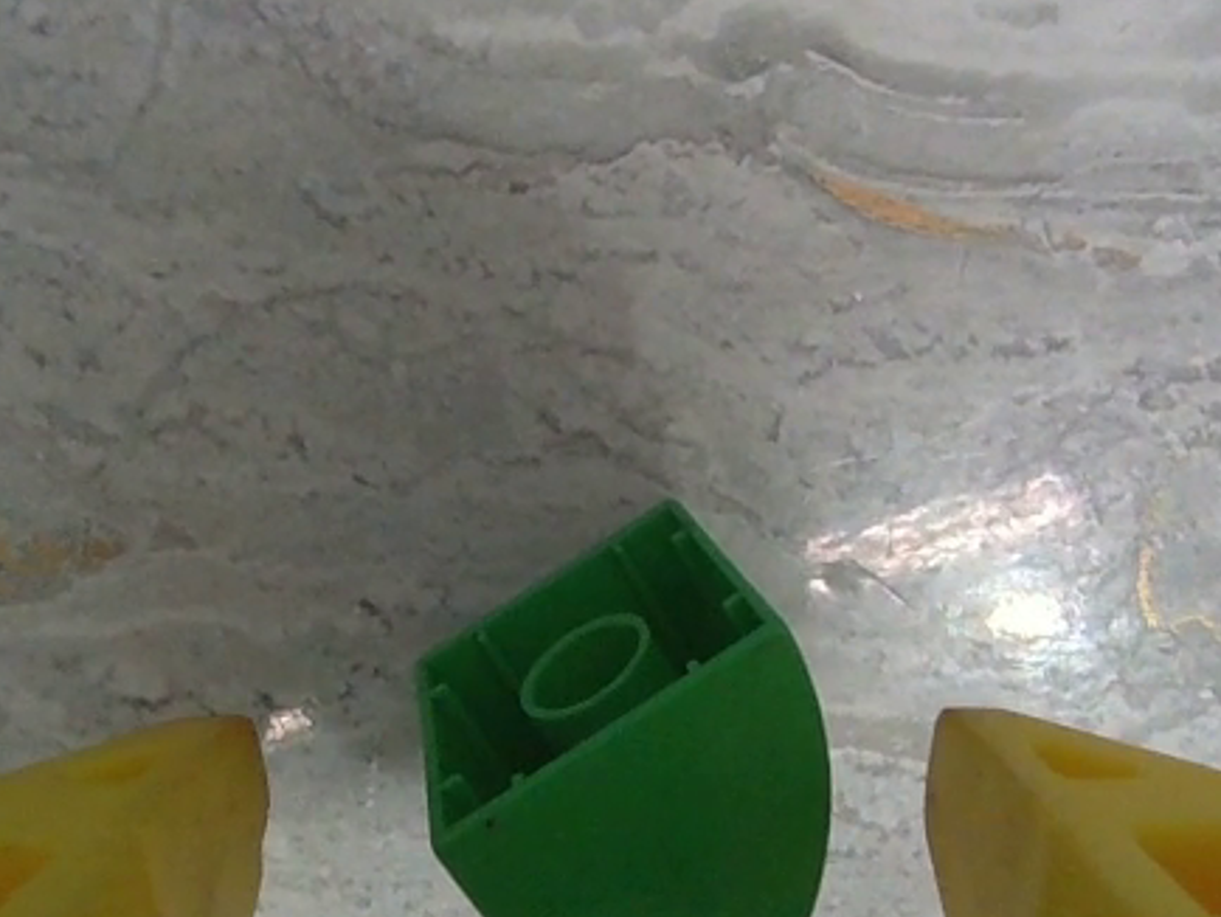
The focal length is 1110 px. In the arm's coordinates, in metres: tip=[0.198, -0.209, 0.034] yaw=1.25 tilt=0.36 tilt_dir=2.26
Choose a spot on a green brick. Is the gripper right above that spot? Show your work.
Green brick: pixel (634, 808)
Where the gripper would land: (591, 774)
Offset right in the picture ~ 0.001 m
Offset up in the picture ~ 0.003 m
Picture right, in the arm's axes = (cos(yaw), sin(yaw)) = (cos(1.25), sin(1.25)) = (0.315, 0.949)
Picture up, in the arm's axes = (-sin(yaw), cos(yaw)) = (-0.949, 0.315)
Move = offset right * picture right + offset up * picture up = 0.001 * (0.315, 0.949) + 0.003 * (-0.949, 0.315) = (-0.003, 0.002) m
New position = tip + move = (0.198, -0.209) + (-0.003, 0.002) = (0.195, -0.207) m
Length of the move = sqrt((-0.003)**2 + 0.002**2) = 0.004 m
Lined up (within 0.02 m)? 0.004 < 0.02, so yes
